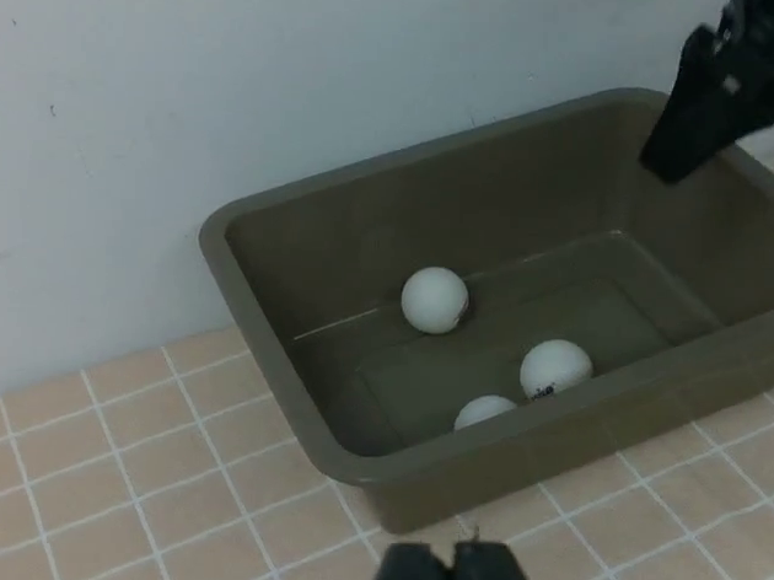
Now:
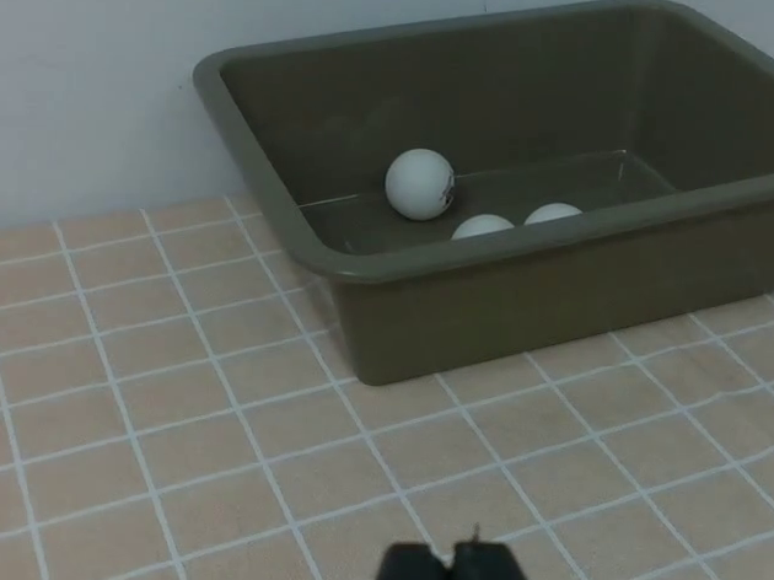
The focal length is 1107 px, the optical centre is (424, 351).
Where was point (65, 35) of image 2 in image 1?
[76, 211]
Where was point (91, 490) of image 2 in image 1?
out of view
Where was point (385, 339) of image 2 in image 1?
[406, 506]
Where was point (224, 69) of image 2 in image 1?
[228, 229]
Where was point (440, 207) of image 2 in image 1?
[454, 323]
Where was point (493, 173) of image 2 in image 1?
[494, 273]
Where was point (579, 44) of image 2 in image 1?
[567, 148]
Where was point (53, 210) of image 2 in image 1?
[80, 359]
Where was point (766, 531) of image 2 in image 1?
out of view
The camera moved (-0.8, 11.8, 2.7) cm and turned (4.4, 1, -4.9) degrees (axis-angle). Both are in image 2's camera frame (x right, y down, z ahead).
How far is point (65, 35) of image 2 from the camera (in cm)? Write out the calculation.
Match in image 1: (76, 211)
Lens distortion: small
With the camera's turn undone = (76, 211) rotated by (-4.4, -1, 4.9) degrees = (67, 266)
Parallax in y = 266 - 35 = 231 px
Pixels from centre = 266 - 351 = -85 px
Depth = (focal length * move down - pixels from centre * move ahead) / parallax = (1107 * 11.8 - (-85) * 2.7) / 231 = (13062.6 - (-229.5)) / 231 = 13292.1 / 231 = 57.5 cm
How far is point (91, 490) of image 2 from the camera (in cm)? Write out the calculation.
Match in image 1: out of view, so can't triangulate
Estimated depth: about 46.4 cm
